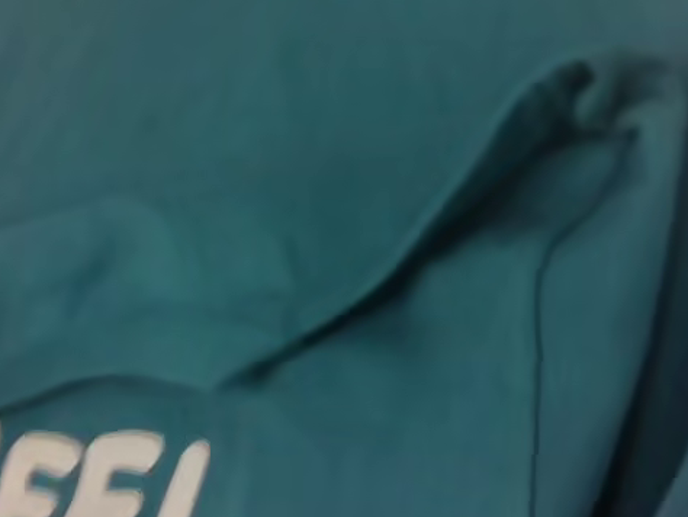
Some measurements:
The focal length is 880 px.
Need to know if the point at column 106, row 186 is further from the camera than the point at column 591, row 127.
Yes

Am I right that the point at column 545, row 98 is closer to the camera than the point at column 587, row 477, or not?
No

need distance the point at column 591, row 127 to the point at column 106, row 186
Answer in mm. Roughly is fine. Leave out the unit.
211

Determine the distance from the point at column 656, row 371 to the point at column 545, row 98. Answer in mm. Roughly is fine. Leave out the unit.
95

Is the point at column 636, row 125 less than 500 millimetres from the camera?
Yes

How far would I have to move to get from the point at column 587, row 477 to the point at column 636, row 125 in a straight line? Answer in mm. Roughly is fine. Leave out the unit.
109

